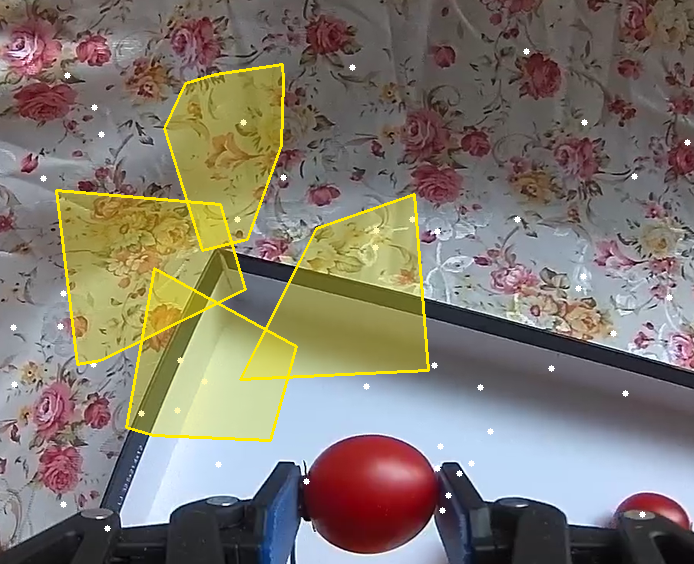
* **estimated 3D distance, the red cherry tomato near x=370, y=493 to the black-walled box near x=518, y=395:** 151 millimetres
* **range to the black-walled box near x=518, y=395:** 251 millimetres
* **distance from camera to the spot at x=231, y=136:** 299 millimetres
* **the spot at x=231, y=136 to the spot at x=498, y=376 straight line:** 185 millimetres
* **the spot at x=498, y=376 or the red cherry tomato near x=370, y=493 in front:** the red cherry tomato near x=370, y=493
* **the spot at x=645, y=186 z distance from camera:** 307 millimetres
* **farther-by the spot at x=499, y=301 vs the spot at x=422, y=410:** 39 millimetres
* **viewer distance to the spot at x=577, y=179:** 310 millimetres
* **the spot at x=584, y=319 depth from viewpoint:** 283 millimetres
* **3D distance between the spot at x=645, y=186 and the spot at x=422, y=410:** 194 millimetres
